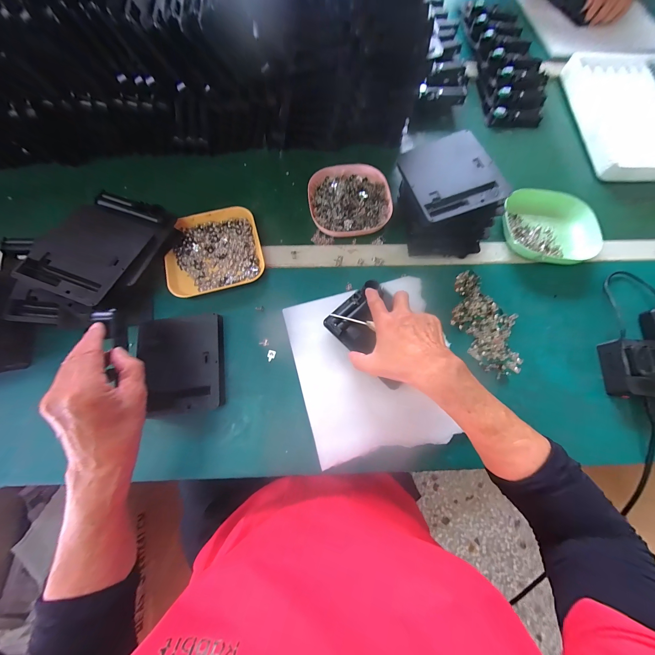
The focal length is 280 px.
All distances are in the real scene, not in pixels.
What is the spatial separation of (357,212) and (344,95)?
0.183 meters

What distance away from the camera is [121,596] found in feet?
0.886

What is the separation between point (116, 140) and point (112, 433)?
0.529 m

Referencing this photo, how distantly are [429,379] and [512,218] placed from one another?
36.3 cm

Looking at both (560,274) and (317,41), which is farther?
(560,274)

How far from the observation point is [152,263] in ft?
1.325

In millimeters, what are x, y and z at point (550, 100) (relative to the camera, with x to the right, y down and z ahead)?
(454, -463, 569)

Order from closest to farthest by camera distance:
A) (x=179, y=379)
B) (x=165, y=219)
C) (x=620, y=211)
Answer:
(x=179, y=379)
(x=165, y=219)
(x=620, y=211)

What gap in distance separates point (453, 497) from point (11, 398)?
120.6 centimetres

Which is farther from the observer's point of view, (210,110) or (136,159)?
(136,159)

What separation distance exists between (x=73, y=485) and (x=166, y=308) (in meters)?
0.239

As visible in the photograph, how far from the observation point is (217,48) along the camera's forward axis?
1.213ft

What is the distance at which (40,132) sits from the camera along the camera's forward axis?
0.459 metres

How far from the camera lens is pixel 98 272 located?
0.375 meters

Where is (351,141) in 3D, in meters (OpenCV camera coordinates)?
(0.044, -0.348, 0.521)

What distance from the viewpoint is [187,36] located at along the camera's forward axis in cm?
35.5

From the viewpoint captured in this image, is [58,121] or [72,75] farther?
[58,121]

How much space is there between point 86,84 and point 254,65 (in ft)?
0.822

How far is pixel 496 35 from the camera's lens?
1.799ft

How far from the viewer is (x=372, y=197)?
0.477 metres

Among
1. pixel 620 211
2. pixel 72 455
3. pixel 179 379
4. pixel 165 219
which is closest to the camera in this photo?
pixel 72 455

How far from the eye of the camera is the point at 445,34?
559mm

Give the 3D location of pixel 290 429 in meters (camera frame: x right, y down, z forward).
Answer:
(-0.050, 0.137, 0.375)
